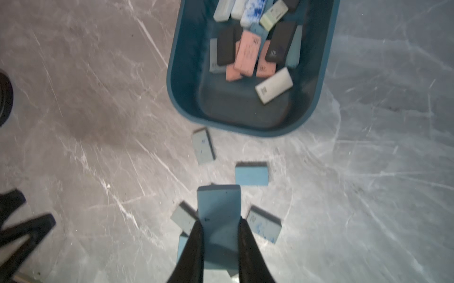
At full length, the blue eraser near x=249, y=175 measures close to 4 cm.
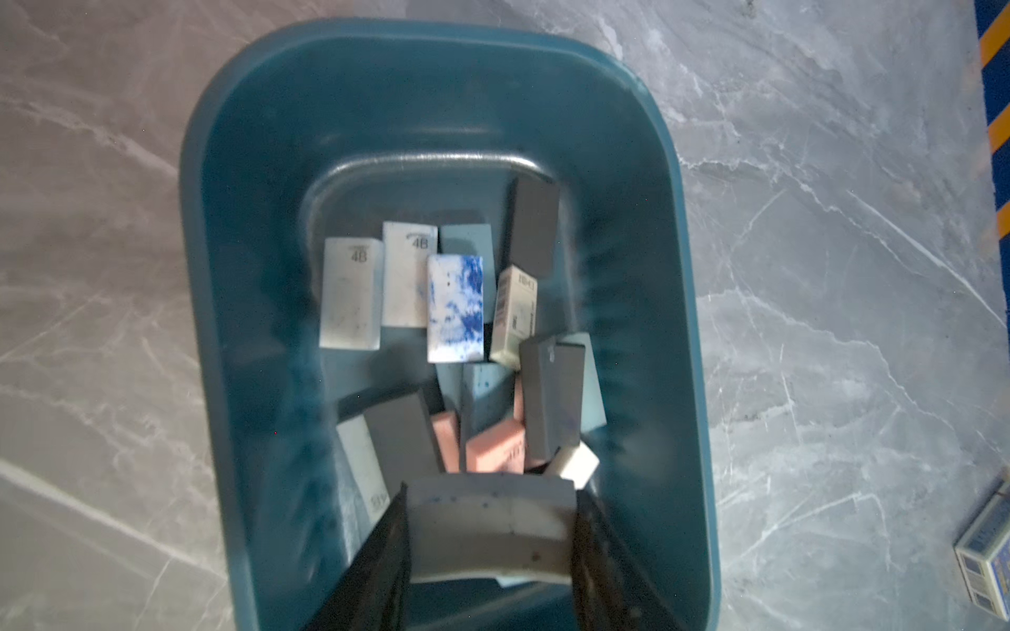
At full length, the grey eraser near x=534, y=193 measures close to 5 cm.
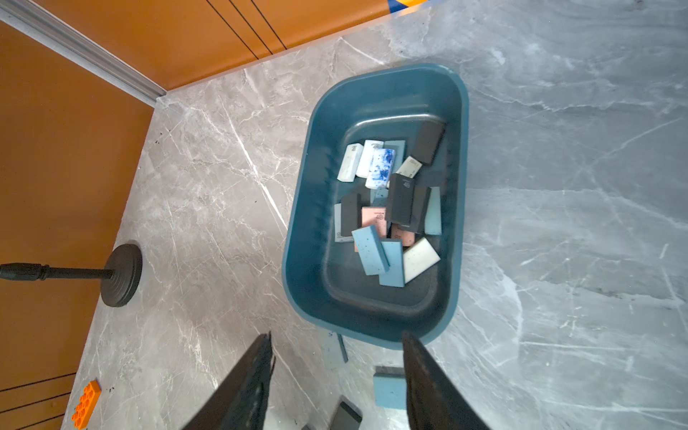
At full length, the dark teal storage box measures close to 24 cm.
